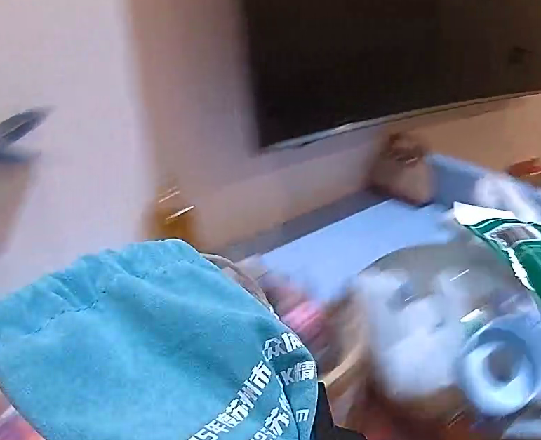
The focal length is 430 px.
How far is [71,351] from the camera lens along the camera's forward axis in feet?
0.21

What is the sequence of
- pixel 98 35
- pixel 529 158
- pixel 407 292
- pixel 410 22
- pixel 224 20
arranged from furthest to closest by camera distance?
pixel 529 158 → pixel 410 22 → pixel 224 20 → pixel 98 35 → pixel 407 292

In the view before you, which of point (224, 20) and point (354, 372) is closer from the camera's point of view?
point (354, 372)

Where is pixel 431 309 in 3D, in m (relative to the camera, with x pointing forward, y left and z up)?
(0.320, -0.128, -0.068)

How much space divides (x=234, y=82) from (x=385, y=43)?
0.688 ft

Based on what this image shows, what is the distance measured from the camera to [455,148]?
0.90 meters

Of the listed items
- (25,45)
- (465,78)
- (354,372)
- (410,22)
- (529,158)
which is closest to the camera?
(354,372)

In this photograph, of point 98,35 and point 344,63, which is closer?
point 98,35

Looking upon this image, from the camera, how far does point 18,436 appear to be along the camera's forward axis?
32.2 centimetres

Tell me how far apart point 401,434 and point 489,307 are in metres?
0.13

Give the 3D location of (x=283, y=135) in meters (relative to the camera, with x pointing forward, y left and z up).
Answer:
(0.489, -0.014, 0.098)

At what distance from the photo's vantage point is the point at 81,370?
0.06 metres

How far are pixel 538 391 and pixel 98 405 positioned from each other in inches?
12.39

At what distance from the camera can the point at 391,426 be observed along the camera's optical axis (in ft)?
1.03

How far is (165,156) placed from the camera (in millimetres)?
518

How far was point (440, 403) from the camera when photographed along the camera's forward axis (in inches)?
10.44

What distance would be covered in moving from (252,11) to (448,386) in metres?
0.39

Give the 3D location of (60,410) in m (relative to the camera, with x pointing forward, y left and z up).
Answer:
(0.058, 0.034, -0.029)

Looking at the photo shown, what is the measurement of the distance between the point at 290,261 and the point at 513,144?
877mm

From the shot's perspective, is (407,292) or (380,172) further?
(380,172)

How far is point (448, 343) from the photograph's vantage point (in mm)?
292

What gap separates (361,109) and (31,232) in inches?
17.11

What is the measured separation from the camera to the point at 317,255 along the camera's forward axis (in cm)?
58.1
